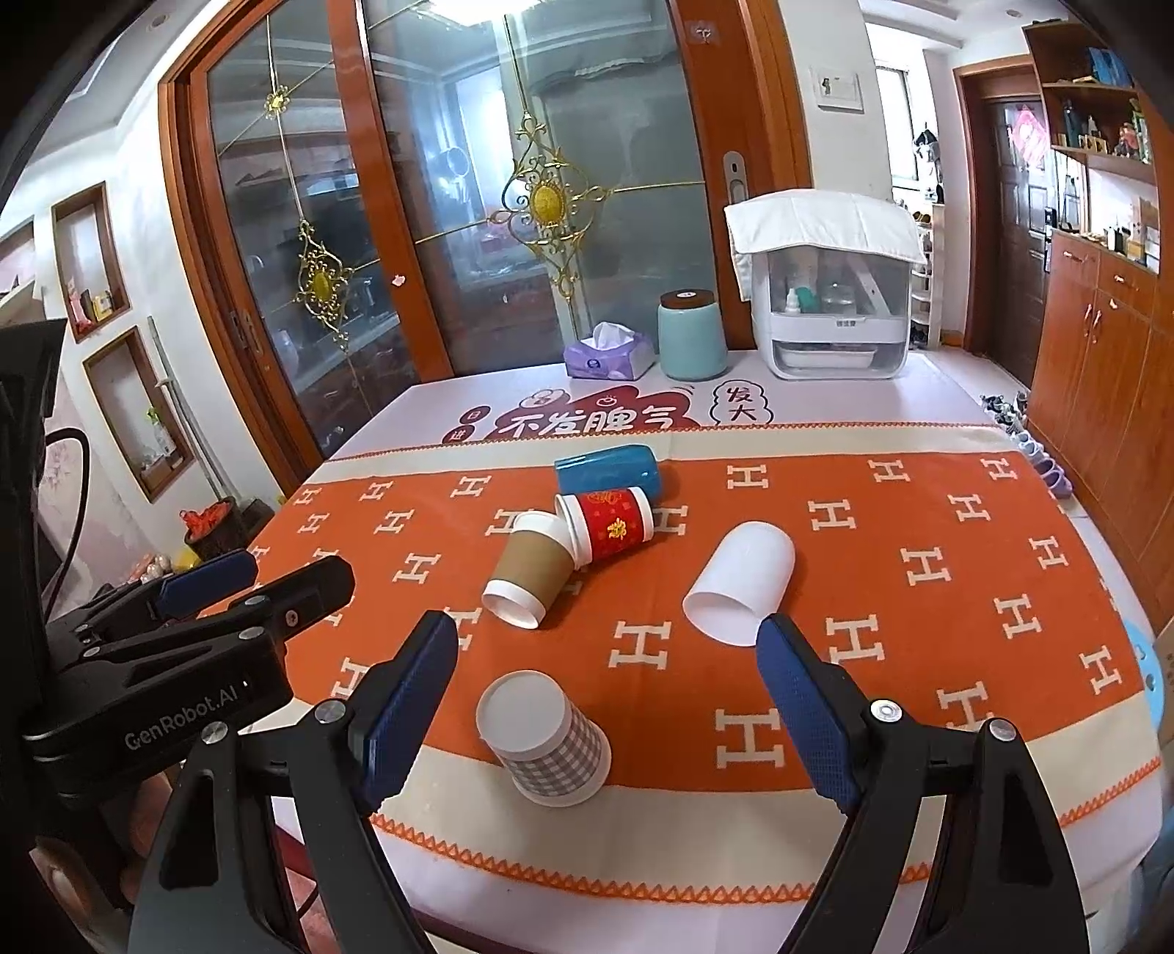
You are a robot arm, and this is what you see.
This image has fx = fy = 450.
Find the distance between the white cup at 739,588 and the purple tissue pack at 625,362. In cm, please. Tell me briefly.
About 53.3 centimeters.
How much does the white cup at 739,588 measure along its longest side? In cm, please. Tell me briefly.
Looks like 10.4 centimeters.
